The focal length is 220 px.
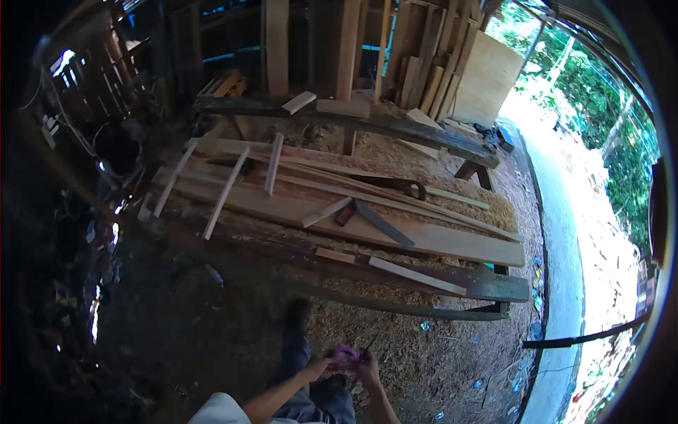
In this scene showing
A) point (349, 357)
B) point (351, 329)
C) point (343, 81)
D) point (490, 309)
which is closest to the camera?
point (349, 357)

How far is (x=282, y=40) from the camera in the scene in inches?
57.89

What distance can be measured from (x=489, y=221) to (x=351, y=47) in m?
1.719

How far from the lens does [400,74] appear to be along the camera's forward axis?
5.910 ft

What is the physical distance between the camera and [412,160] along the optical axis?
184.6cm

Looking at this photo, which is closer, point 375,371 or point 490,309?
point 375,371

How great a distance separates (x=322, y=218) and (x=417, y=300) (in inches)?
34.13

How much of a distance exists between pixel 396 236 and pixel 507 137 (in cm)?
279.5

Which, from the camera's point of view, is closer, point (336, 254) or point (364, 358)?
point (364, 358)

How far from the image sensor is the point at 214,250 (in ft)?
4.063

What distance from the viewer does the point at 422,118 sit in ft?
6.643

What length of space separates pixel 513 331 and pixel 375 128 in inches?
71.89

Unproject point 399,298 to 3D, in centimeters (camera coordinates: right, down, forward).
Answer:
(40.3, 52.7, 121.4)

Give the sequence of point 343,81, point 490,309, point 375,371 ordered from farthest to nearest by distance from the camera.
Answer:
1. point 343,81
2. point 490,309
3. point 375,371

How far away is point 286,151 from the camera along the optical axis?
3.391 feet

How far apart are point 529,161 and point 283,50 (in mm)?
3419

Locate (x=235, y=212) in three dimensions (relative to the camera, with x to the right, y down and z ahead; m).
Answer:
(-0.423, 0.000, 0.874)

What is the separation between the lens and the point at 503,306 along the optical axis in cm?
72.2

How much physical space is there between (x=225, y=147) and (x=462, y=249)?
1238 millimetres

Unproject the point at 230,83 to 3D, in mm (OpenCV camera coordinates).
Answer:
(-1089, -1364, 1820)

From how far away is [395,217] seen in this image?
2.863 feet

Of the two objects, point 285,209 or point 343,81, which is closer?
point 285,209

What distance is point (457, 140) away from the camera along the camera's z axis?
116.0 centimetres
